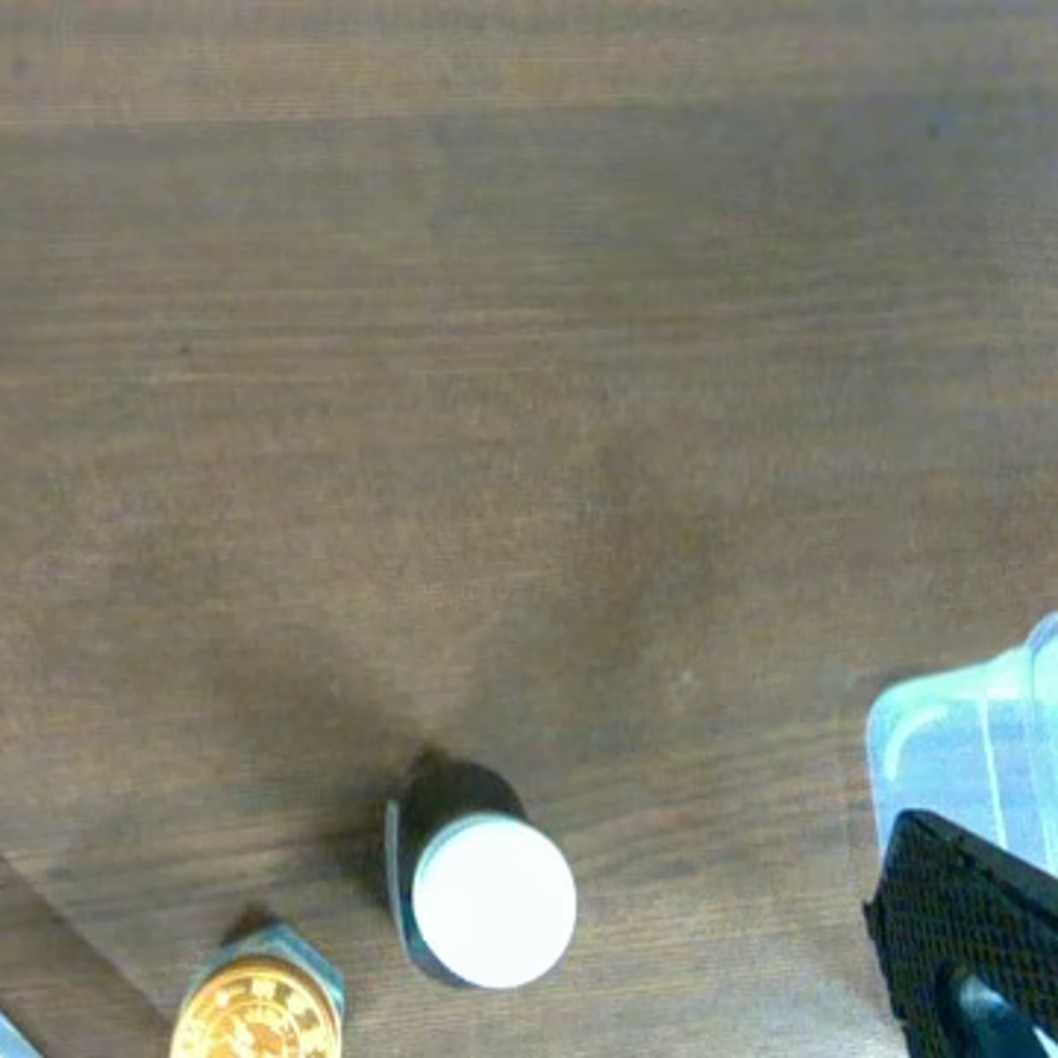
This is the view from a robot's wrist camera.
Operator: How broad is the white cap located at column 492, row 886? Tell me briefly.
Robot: The white cap located at column 492, row 886: about 31 mm.
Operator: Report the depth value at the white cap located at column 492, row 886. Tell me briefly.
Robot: Around 180 mm.
